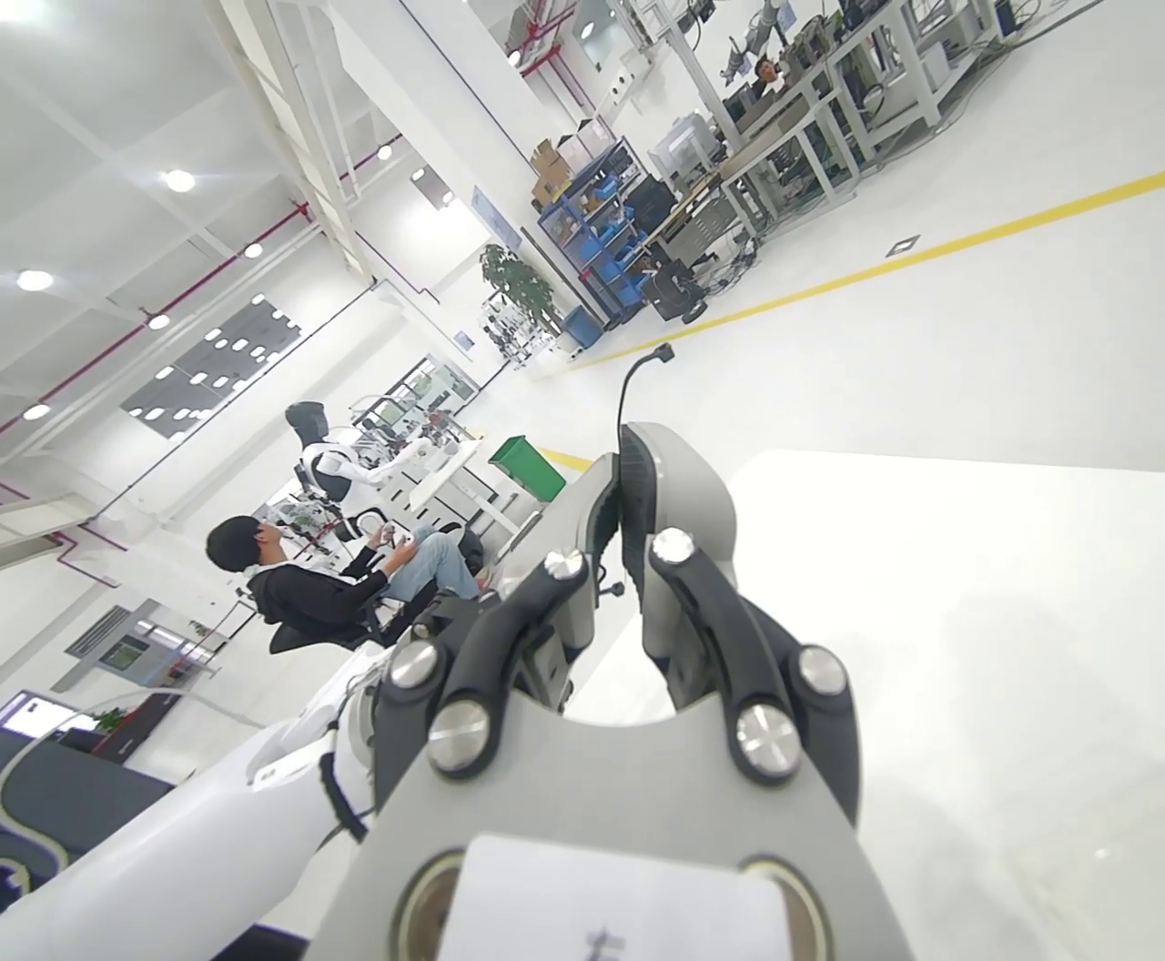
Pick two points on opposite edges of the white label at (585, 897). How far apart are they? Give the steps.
True size ≈ 3.6 cm
Edge pixels: (454, 897), (782, 897)
Apparent size = 782 − 454 = 328 px
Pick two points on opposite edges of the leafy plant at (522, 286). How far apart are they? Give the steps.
True size ≈ 134.8 cm
Edge pixels: (482, 251), (558, 318)
Apparent size = √((558 − 482)² + (318 − 251)²) = 101 px
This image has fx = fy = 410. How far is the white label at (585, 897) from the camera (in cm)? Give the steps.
Distance from the camera = focal length × true size / apparent size = 410 × 3.6 / 328 = 4.5 cm
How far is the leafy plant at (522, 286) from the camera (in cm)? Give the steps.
Distance from the camera = focal length × true size / apparent size = 410 × 134.8 / 101 = 547.2 cm
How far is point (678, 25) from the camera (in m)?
3.180
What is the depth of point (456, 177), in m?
4.593
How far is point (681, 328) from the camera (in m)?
3.468
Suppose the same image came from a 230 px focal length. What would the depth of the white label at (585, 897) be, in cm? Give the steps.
Distance from the camera = focal length × true size / apparent size = 230 × 3.6 / 328 = 2.5 cm
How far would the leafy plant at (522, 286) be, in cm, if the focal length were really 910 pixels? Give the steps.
Distance from the camera = focal length × true size / apparent size = 910 × 134.8 / 101 = 1214.5 cm
